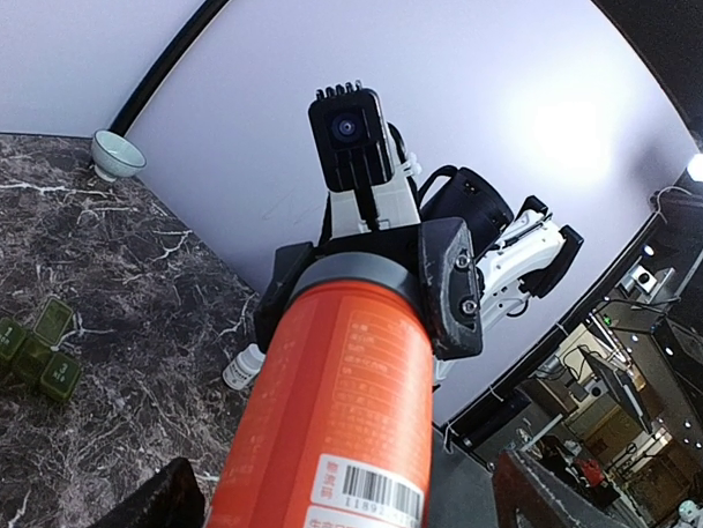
Input: Which is nearer to the camera, would you say: point x=262, y=261 or point x=114, y=244?
Output: point x=114, y=244
Input: How far from the camera would you say point x=247, y=193 is? (in inches) No need to be exact. Just the number.
Output: 31
Input: For this image, is point x=133, y=139 less than 15 inches away from the camera?
Output: No
Input: Checking: how far is point x=88, y=259 from point x=133, y=139? (in inches) No need to be exact. Just the number.
Output: 19
Input: How far off is point x=599, y=201 from whoever took this picture? (in inches) No need to be exact. Just the number.
Output: 28
Input: How far do you reckon point x=114, y=244 is from point x=301, y=499? (in inches) No need to be exact. Just the number.
Output: 22
Input: Is point x=88, y=259 more in the foreground than point x=301, y=499?
Output: No
Input: Next, the distance between point x=599, y=201 and point x=262, y=261. (in inches) No need to be exact. Just the number.
Output: 28
